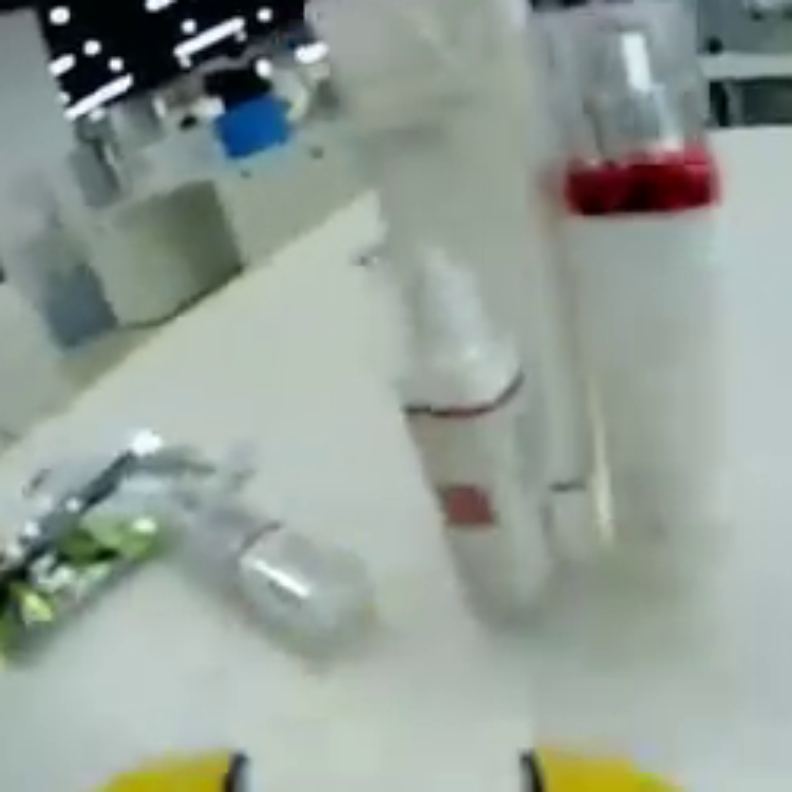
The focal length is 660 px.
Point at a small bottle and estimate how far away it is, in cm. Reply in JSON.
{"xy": [460, 381], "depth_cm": 15.3}
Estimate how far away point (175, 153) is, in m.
3.018
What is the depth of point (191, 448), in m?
0.379
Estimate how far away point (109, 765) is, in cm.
19.6
